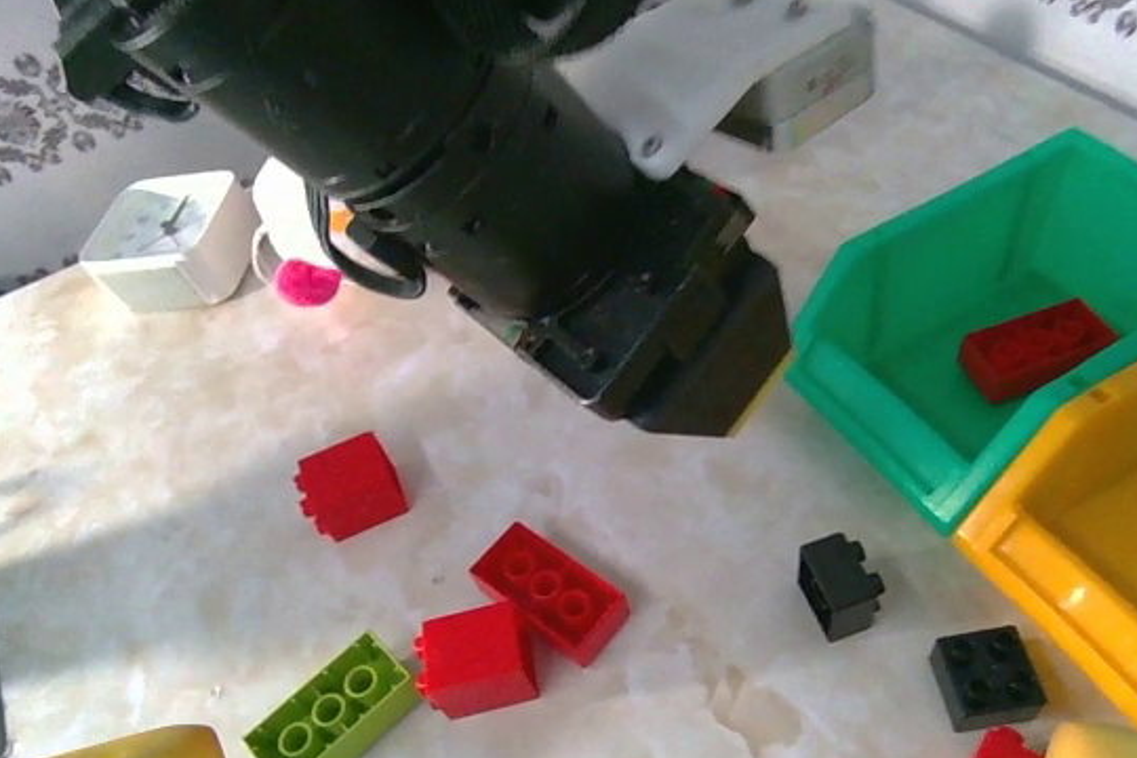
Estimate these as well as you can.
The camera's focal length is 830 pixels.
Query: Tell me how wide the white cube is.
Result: 100 millimeters
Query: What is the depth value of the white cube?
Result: 521 millimeters
